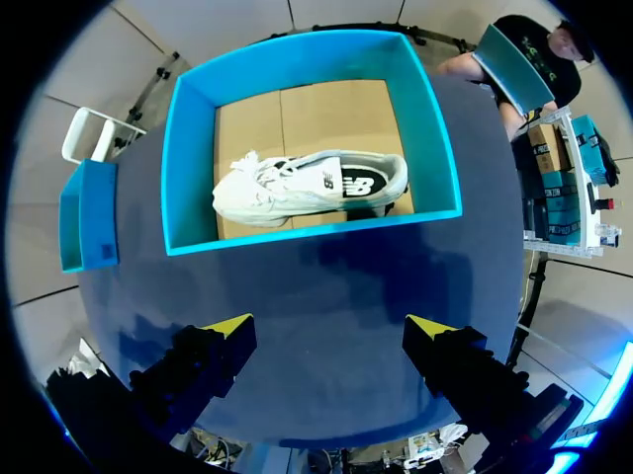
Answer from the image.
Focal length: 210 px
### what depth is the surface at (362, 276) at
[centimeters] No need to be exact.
~35cm

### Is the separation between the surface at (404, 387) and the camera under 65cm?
Yes

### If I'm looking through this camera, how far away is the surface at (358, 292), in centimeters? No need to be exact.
~35cm

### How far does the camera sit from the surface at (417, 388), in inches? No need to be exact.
~15in

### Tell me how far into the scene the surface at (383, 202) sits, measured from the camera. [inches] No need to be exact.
~10in

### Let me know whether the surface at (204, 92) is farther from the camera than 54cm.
No

